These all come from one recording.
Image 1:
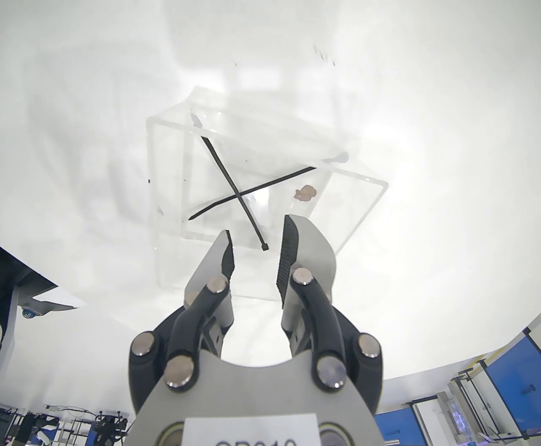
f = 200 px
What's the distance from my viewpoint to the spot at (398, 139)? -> 0.114 m
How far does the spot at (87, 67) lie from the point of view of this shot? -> 0.087 m
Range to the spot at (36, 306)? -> 0.571 m
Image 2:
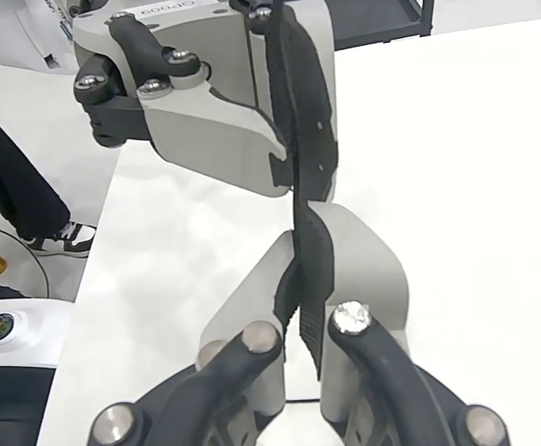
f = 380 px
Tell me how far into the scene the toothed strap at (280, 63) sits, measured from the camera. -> 0.099 m
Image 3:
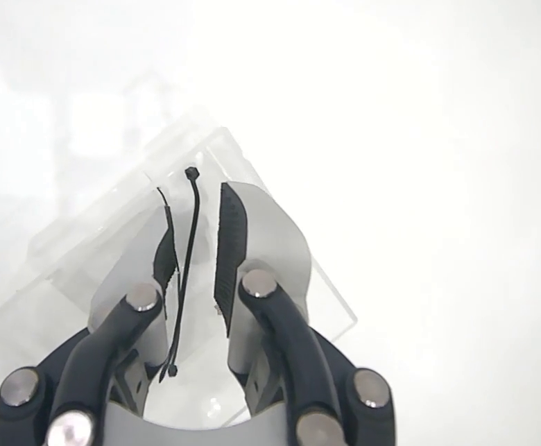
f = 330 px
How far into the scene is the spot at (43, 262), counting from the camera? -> 0.127 m
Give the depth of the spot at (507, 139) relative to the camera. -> 0.203 m
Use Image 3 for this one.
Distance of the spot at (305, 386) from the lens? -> 0.069 m
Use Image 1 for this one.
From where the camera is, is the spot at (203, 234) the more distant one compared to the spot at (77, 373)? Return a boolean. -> false
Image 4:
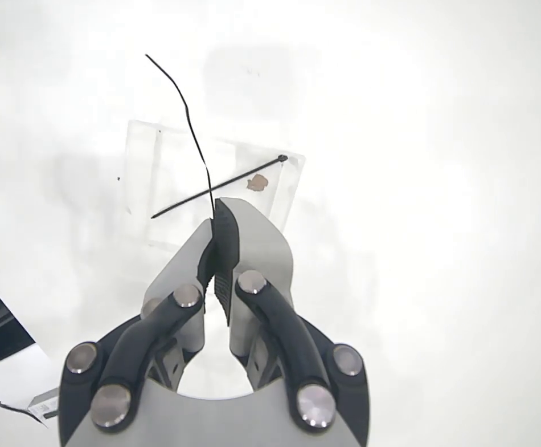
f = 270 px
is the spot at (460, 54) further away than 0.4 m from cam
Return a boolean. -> false
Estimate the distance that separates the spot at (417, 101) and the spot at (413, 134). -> 0.021 m
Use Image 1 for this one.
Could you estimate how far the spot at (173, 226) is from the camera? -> 0.151 m
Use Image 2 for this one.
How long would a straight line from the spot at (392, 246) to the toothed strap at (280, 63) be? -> 0.226 m
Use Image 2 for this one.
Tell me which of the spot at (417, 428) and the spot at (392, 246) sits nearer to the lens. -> the spot at (417, 428)
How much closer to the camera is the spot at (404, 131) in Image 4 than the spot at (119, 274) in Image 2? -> 0.162 m
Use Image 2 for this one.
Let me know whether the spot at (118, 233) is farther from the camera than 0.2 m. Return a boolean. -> true
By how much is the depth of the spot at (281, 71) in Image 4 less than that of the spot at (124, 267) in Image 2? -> 0.185 m
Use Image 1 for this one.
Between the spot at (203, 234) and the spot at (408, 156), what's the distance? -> 0.152 m
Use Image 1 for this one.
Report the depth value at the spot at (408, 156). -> 0.120 m
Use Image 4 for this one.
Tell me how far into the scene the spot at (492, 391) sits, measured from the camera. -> 0.272 m
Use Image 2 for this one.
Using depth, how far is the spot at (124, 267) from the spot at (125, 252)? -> 0.016 m
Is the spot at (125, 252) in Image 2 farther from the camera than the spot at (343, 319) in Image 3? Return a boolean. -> true
